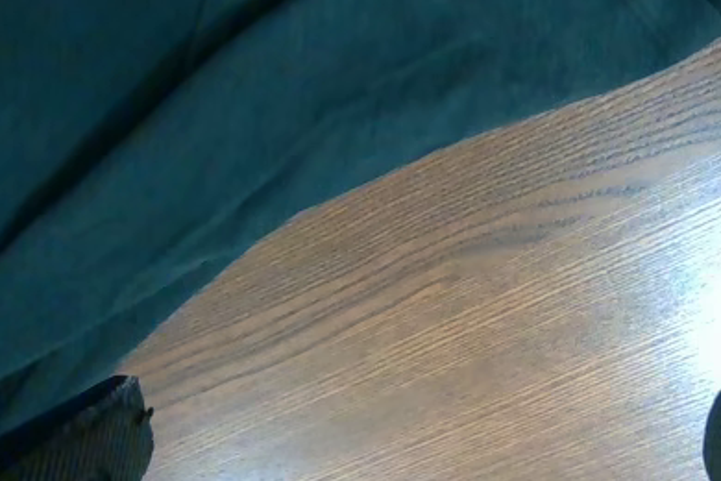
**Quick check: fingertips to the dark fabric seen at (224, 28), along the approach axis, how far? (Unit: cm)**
Roughly 20.1 centimetres.

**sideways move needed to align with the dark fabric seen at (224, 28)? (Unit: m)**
0.092 metres to the left.

